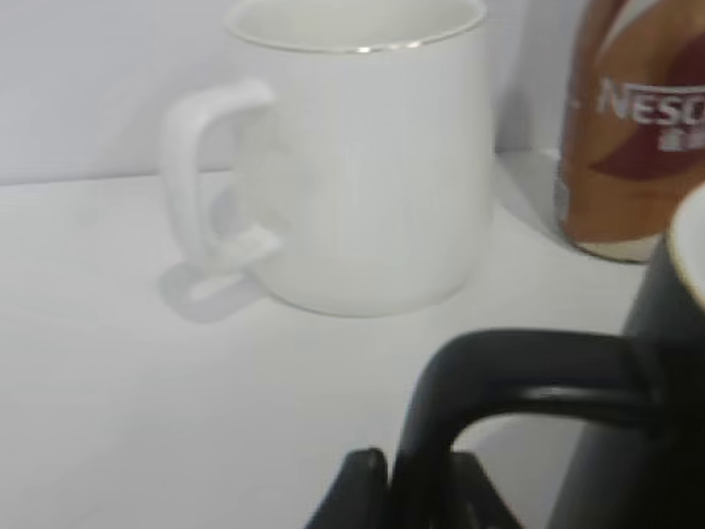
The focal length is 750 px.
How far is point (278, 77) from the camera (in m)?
0.208
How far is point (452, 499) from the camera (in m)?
0.099
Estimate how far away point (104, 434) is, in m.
0.202
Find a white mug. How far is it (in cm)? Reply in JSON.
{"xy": [359, 111], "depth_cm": 21.0}
